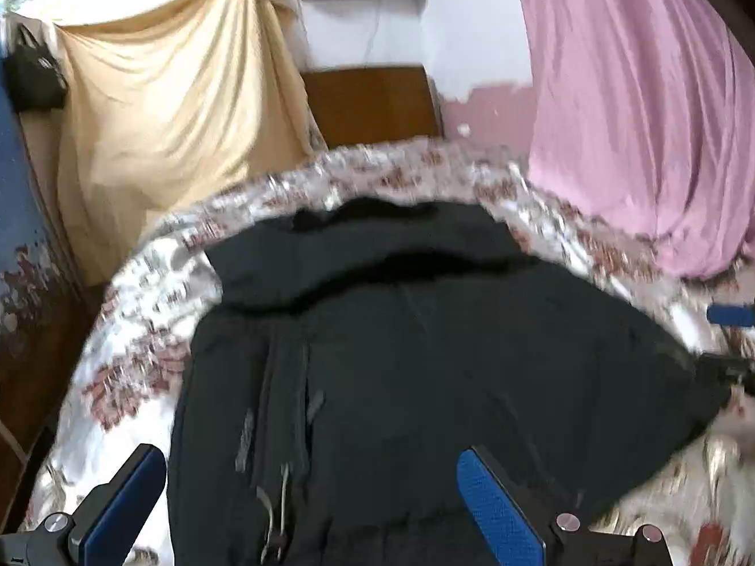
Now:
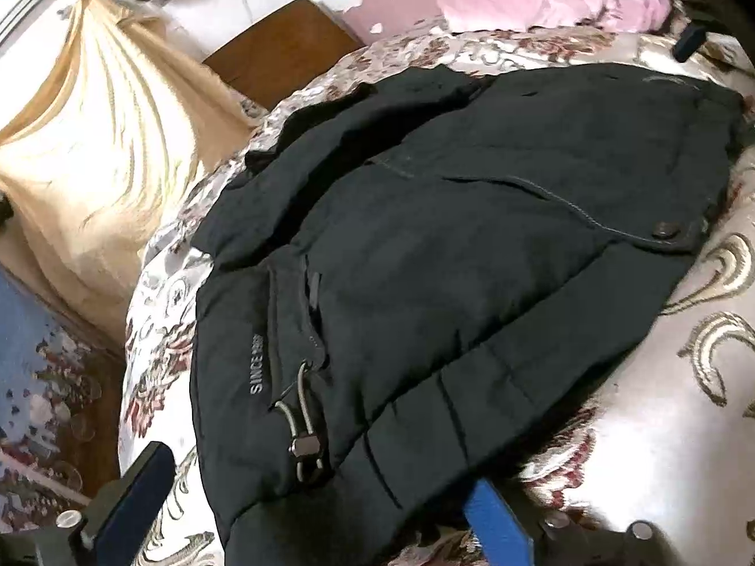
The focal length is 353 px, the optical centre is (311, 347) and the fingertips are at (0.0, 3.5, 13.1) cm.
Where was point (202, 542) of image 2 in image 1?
[147, 561]
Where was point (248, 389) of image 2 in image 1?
[233, 460]
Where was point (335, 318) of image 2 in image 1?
[326, 447]
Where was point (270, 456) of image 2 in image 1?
[242, 530]
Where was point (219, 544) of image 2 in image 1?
out of view
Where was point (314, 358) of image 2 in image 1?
[298, 469]
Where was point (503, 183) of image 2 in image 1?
[493, 397]
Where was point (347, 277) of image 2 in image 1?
[345, 415]
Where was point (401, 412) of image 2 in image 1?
[354, 551]
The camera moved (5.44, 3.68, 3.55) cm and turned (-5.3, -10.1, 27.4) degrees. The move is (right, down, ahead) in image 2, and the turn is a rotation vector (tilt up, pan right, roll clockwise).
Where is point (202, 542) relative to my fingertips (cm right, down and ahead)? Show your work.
Match in image 1: (147, 561)
Lens distortion: noticeable, but triangulation still works here
With the camera's turn undone = (147, 561) rotated by (5.3, 10.1, -27.4) degrees = (318, 545)
Disparity in x = 318 - 202 = 116 px
Pixels from centre = 318 - 311 = 7 px
Depth = (focal length * move right - pixels from centre * move ahead) / disparity = (353 * 5.44 - 7 * 3.55) / 116 = (1920.32 - 24.85) / 116 = 1895.47 / 116 = 16.3 cm
Right of the camera ~ -5.9 cm
Down from the camera ~ 10.5 cm
From the fingertips = (right, down, depth) - fingertips = (-5.9, 10.5, 16.3) - (0.0, 3.5, 13.1) = (-5.9, 7.0, 3.2) cm
If I closed now, would that point be between the fingertips? no
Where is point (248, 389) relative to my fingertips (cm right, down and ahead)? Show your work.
Match in image 1: (233, 460)
Lens distortion: small
With the camera's turn undone = (233, 460) rotated by (5.3, 10.1, -27.4) degrees = (346, 433)
Disparity in x = 346 - 248 = 98 px
Pixels from centre = 346 - 311 = 35 px
Depth = (focal length * move right - pixels from centre * move ahead) / disparity = (353 * 5.44 - 35 * 3.55) / 98 = (1920.32 - 124.25) / 98 = 1796.07 / 98 = 18.3 cm
Right of the camera = (x - centre x) * depth / focal length = (248 - 311) * 18.3 / 353 = -3.3 cm
Down from the camera = (y - centre y) * depth / focal length = (389 - 347) * 18.3 / 353 = 2.2 cm
From the fingertips = (right, down, depth) - fingertips = (-3.3, 2.2, 18.3) - (0.0, 3.5, 13.1) = (-3.3, -1.3, 5.2) cm
If I closed now, would that point be between the fingertips? no
